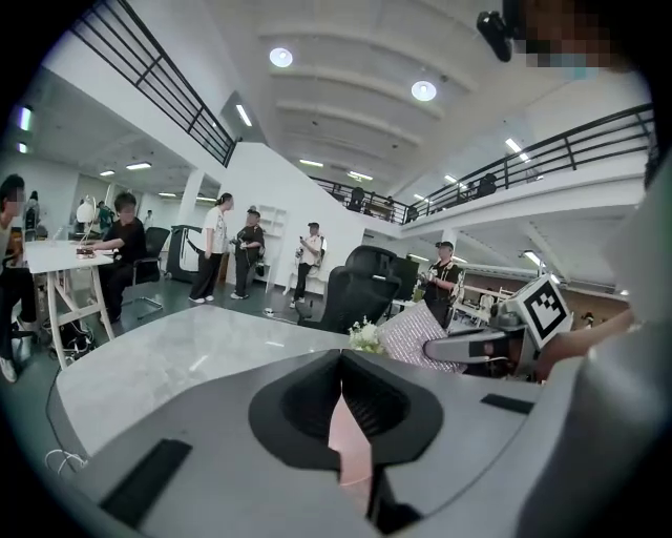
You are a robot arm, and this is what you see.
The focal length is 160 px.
Input: What's the distance between the scrubber at (413, 334) and the surface at (383, 144)? Reply in plain English.
Output: The surface at (383, 144) lies at a distance from the scrubber at (413, 334) of about 20.9 ft.
Input: Is the distance from the camera to the surface at (345, 166) greater than the distance to the scrubber at (413, 334)? Reply YES or NO.
Output: YES.
Input: How far from the camera would you say the surface at (383, 144) is? Reply in plain English.
Output: Seen from the camera, the surface at (383, 144) lies at a depth of 14.6 ft.
